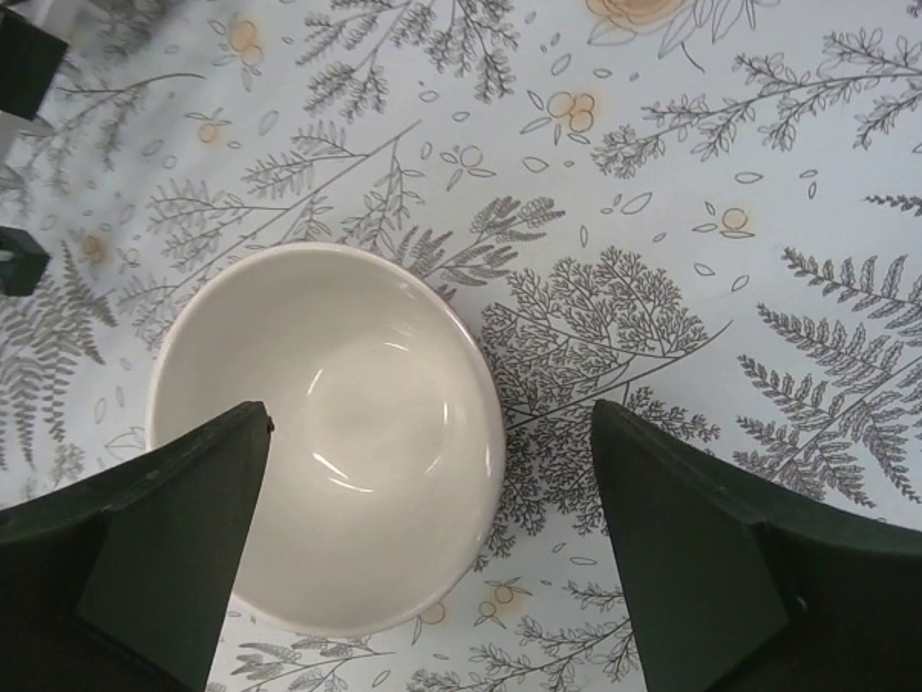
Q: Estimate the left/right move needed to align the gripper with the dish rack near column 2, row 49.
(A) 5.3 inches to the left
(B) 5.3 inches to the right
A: (A)
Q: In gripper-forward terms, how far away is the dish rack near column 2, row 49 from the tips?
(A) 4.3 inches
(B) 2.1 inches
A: (A)
